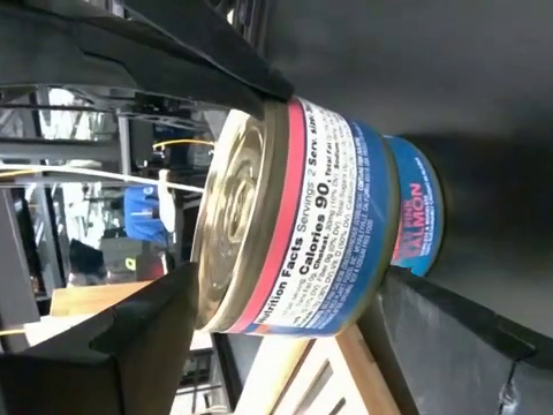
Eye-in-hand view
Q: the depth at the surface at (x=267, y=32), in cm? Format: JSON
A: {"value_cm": 34}
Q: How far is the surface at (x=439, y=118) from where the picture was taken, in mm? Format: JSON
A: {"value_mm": 161}
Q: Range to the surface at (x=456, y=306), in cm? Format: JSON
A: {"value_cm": 7}
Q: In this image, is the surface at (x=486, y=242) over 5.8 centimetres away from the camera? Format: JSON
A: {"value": true}
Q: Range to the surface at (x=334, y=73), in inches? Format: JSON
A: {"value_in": 9}
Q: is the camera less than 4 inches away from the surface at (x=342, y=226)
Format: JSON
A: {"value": false}
